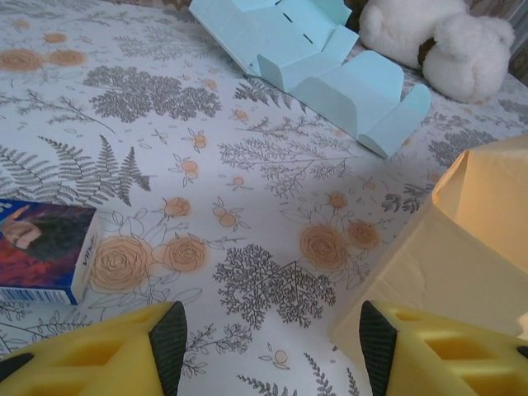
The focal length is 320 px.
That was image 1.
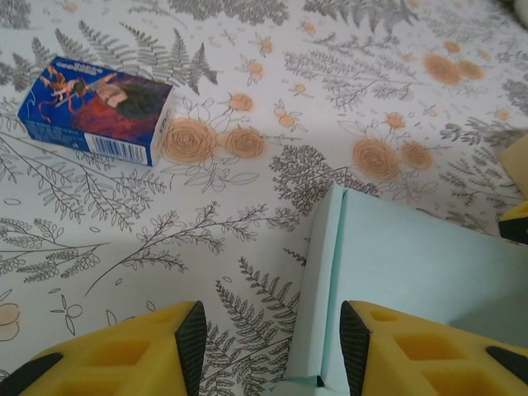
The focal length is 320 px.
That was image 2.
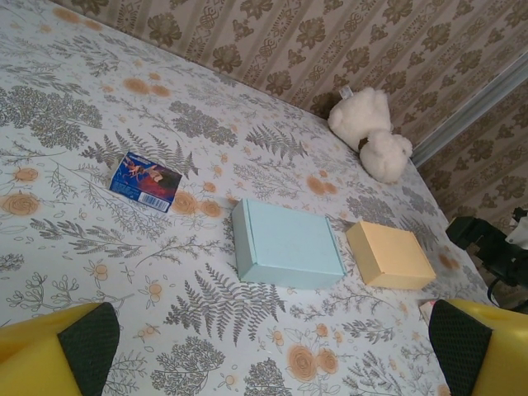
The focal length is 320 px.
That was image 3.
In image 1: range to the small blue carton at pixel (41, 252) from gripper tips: 14 cm
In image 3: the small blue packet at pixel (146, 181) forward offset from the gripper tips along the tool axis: 29 cm
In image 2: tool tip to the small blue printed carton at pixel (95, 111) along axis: 12 cm
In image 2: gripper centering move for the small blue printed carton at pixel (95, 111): Left: 10 cm / up: 4 cm
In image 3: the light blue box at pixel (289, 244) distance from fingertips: 34 cm
